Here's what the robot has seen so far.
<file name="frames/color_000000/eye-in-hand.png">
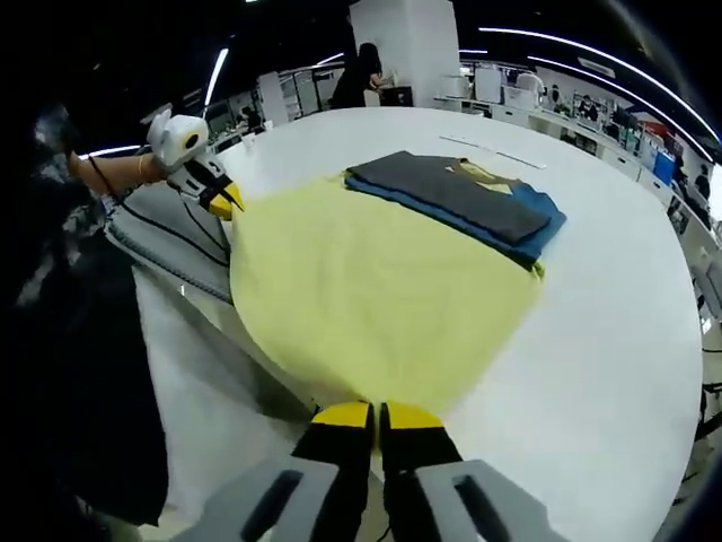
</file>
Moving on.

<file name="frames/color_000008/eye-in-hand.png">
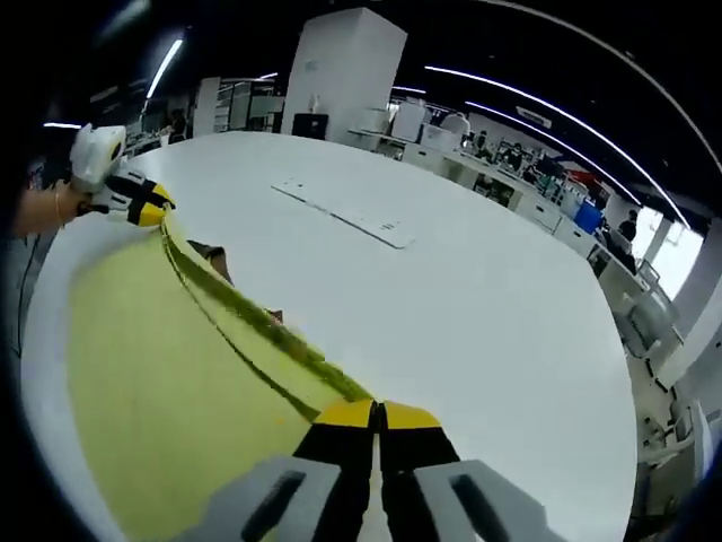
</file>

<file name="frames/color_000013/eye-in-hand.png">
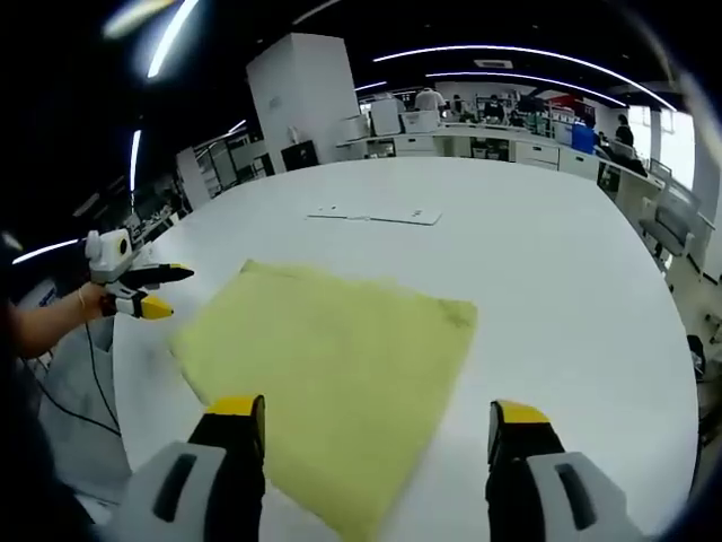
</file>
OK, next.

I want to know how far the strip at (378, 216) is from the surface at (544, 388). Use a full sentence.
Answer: As the crow flies, the strip at (378, 216) to the surface at (544, 388) is 381 mm.
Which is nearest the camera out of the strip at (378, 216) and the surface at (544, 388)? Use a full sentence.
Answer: Comparing the strip at (378, 216) with the surface at (544, 388), the nearer to the camera is the surface at (544, 388).
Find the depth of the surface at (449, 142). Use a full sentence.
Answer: The range from the camera to the surface at (449, 142) is 2235 mm.
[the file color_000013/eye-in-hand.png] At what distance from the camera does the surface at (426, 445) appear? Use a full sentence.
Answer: Along the camera's viewing axis, the surface at (426, 445) is 136 mm out.
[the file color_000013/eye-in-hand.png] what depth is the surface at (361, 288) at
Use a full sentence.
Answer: Looking through the camera, the surface at (361, 288) is about 272 mm away.
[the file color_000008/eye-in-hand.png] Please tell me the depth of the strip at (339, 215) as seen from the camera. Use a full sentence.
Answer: The range from the camera to the strip at (339, 215) is 331 mm.
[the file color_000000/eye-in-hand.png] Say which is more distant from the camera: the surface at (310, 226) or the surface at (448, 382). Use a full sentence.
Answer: For the surface at (310, 226) versus the surface at (448, 382), the deeper object is the surface at (310, 226).
